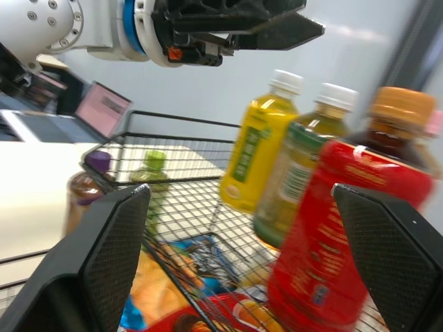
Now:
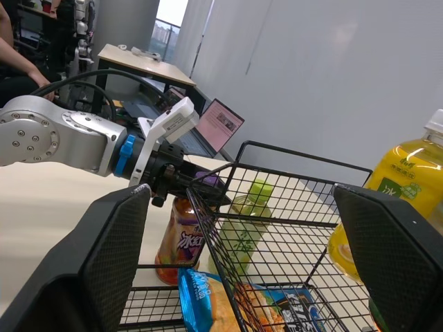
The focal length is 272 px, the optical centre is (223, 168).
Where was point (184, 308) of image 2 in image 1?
hidden
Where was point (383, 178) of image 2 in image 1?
[247, 127]
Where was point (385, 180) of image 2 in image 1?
[249, 128]
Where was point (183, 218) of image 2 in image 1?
[82, 198]
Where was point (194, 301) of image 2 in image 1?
hidden
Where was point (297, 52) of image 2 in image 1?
hidden
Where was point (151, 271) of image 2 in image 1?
hidden
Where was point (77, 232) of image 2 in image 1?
on the gripper
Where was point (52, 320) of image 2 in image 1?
on the gripper
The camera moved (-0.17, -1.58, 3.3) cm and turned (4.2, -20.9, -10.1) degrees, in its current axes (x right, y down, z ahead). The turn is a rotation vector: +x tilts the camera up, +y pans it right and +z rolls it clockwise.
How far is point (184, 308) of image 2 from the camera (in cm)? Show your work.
Match in image 1: hidden, so can't triangulate
Depth ≈ 23.4 cm
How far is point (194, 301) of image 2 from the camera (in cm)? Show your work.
Match in image 1: hidden, so can't triangulate
Depth ≈ 23.7 cm
